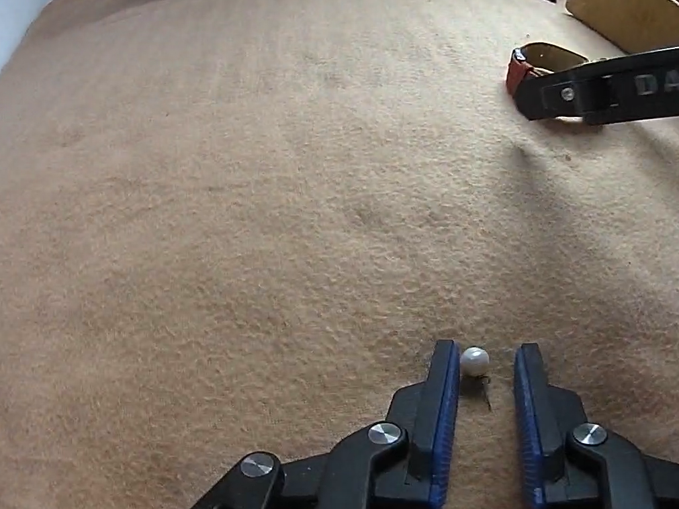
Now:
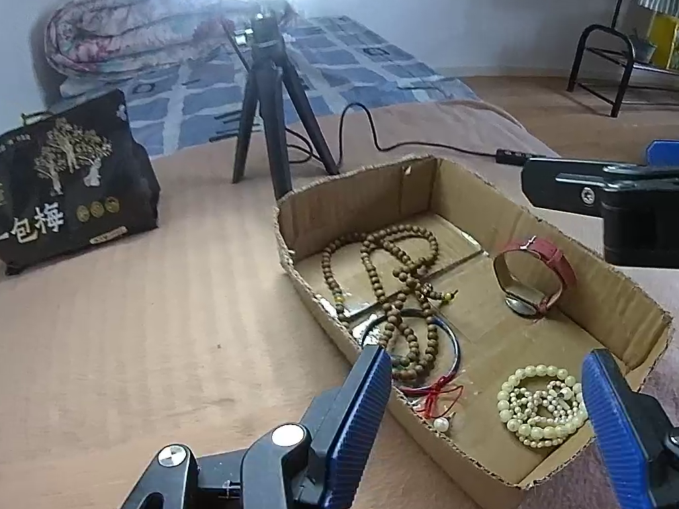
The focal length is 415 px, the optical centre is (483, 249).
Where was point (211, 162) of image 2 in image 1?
out of view
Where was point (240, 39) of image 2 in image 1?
out of view
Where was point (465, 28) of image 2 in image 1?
out of view
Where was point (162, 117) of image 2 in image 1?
out of view
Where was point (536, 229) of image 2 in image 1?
out of view
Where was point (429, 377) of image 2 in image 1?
out of view
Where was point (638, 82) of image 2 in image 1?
out of view
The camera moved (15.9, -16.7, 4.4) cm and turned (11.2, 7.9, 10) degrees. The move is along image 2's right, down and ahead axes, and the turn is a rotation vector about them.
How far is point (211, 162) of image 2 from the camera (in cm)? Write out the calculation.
In image 1: out of view, so can't triangulate
Depth ≈ 42.2 cm
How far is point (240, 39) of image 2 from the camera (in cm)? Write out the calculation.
In image 1: out of view, so can't triangulate
Depth ≈ 28.3 cm
